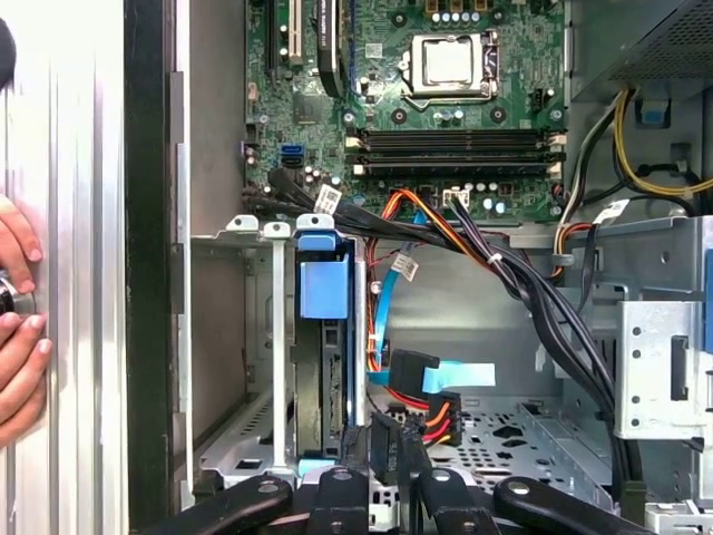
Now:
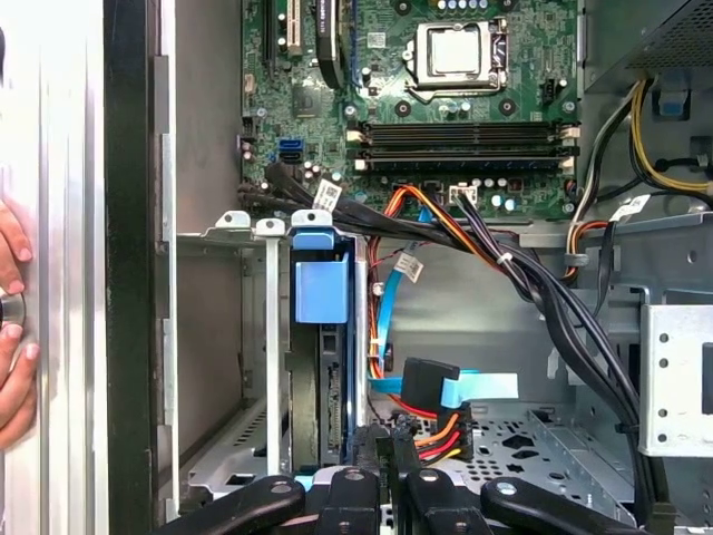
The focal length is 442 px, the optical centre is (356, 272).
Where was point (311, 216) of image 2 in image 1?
[314, 220]
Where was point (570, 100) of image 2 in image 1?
[558, 109]
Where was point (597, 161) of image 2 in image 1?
[583, 166]
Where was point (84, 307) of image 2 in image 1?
[92, 305]
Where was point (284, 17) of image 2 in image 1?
[286, 28]
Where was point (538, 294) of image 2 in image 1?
[526, 292]
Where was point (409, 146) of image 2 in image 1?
[405, 152]
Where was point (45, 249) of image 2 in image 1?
[54, 249]
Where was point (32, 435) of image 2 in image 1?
[42, 426]
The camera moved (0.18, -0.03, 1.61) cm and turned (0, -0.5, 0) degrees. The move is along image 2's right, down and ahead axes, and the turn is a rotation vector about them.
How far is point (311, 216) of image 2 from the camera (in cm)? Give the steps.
In image 1: (314, 220)
Lens distortion: small
Without the rotation = (314, 220) rotated by (0, 0.5, 0) degrees = (318, 220)
Shift in x = 318 - 311 = 7 px, too small to triangulate
Depth: about 18.8 cm
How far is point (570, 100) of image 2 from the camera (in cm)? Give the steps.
In image 1: (558, 109)
Lens distortion: small
Without the rotation = (558, 109) rotated by (0, 0.5, 0) degrees = (563, 108)
Shift in y = 108 - 100 = 8 px, too small to triangulate
Depth: about 31.3 cm
